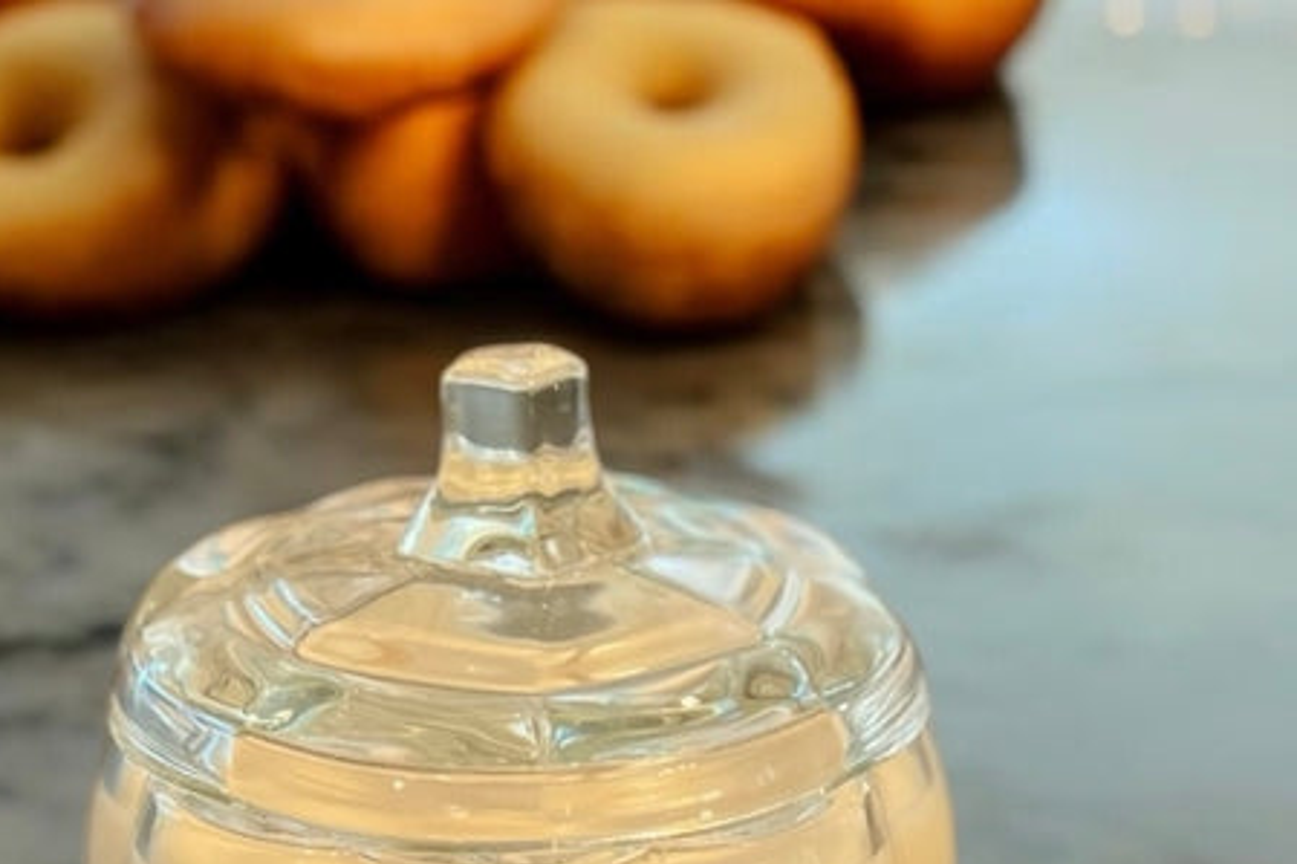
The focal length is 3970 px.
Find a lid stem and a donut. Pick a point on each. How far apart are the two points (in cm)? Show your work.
Lid stem: pixel (518, 472), depth ~ 45.6 cm
Donut: pixel (414, 195), depth ~ 84.0 cm
Gap across the image ~ 9.0 cm
Depth gap = 84.0 - 45.6 = 38.4 cm
Straight-line distance = sqrt(gap across the image**2 + depth gap**2) = sqrt(9.0**2 + 38.4**2) = 39.4 cm
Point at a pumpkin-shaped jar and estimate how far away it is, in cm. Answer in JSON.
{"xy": [521, 856], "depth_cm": 42.8}
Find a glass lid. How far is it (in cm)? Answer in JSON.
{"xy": [512, 645], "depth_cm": 44.1}
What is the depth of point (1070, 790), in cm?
59.8
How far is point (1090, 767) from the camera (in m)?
0.607
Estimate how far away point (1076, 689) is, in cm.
63.9
